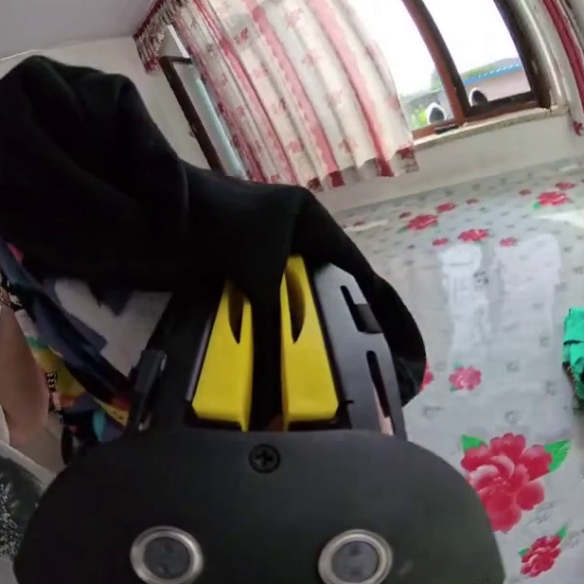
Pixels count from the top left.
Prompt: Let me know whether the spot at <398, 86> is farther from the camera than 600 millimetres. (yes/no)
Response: Yes

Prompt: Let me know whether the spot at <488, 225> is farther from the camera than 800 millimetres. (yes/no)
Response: Yes

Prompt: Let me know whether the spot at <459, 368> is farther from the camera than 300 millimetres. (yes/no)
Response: Yes

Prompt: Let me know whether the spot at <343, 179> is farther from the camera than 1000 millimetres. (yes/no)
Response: Yes

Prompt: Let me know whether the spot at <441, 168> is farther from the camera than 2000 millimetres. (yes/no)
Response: No

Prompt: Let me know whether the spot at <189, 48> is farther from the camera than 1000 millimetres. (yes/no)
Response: Yes

